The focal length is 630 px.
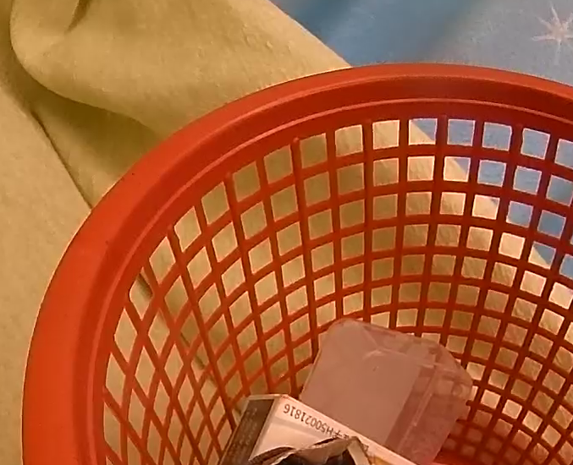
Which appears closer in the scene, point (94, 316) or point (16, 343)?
point (94, 316)

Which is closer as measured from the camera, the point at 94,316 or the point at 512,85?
the point at 94,316

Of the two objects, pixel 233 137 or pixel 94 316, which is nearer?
pixel 94 316

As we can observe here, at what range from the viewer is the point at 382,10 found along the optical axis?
0.606 meters

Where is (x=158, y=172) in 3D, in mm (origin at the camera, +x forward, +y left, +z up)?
(139, 28, 14)

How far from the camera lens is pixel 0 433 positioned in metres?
0.197

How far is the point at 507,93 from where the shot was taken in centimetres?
17.6

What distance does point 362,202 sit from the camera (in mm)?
201

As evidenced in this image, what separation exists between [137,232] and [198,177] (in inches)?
0.97

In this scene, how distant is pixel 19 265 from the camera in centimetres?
28.7

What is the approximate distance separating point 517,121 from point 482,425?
0.132 metres

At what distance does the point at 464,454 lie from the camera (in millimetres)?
254

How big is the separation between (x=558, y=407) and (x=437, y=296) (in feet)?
0.221

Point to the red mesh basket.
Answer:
(75, 303)

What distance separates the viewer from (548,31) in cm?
51.6

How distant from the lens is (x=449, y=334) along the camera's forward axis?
229 millimetres

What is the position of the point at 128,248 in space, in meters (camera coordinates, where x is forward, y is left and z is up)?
(0.125, 0.032, -0.003)

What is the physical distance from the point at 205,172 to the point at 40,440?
3.16 inches
